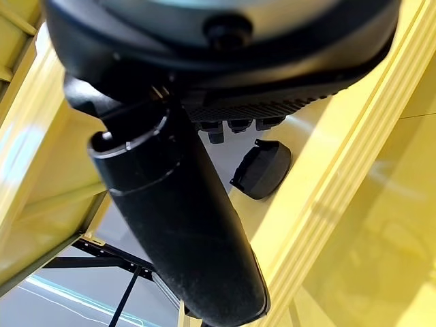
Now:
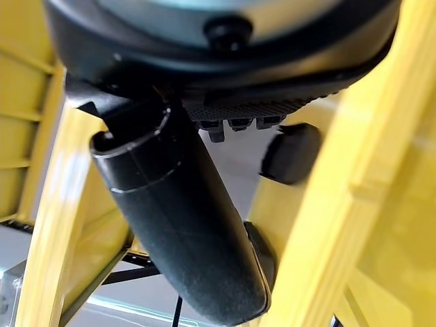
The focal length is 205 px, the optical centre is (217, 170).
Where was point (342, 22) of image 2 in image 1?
on the gripper
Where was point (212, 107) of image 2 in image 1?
on the gripper
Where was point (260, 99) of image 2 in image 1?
on the gripper
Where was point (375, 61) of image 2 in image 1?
on the gripper
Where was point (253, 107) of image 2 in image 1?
on the gripper
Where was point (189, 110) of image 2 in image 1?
on the gripper
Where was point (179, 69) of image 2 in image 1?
on the gripper
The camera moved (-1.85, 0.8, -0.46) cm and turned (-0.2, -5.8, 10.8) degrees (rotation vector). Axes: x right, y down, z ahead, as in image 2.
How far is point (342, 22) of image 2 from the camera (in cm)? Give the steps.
Same point in image 1: it moves with the camera, so can't triangulate
Estimated depth ≈ 5.0 cm
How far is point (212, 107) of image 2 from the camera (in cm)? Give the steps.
Same point in image 1: it moves with the camera, so can't triangulate
Estimated depth ≈ 7.4 cm
